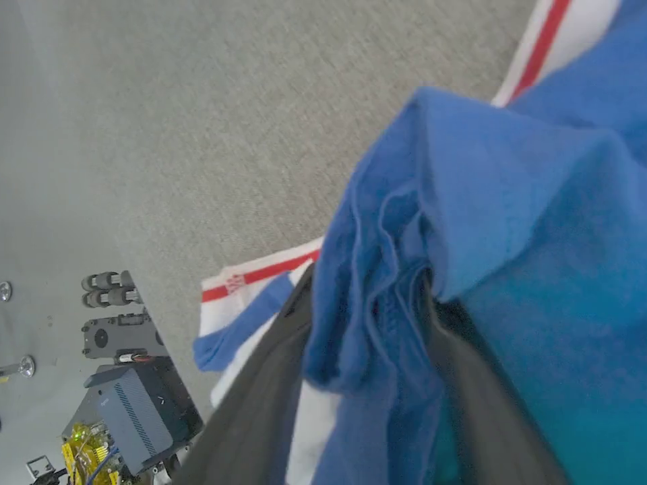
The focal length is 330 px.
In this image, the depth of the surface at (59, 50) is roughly 8.0 in.
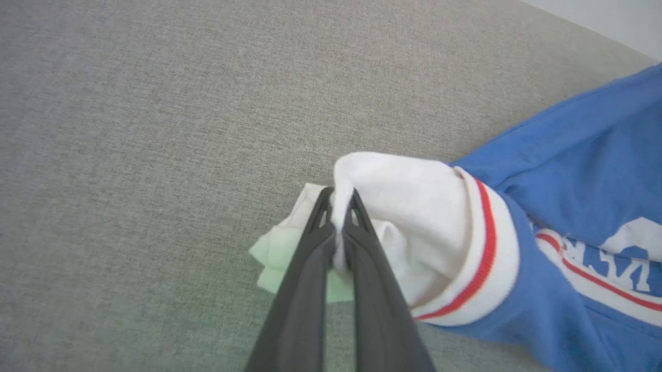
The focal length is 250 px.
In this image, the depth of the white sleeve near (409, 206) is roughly 4.1 in.
